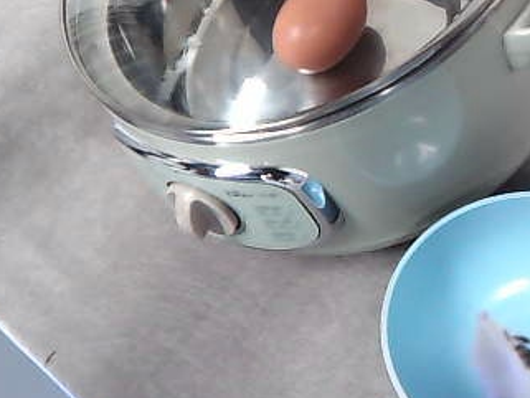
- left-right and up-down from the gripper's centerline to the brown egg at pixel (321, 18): right 48 millimeters, then up 24 millimeters
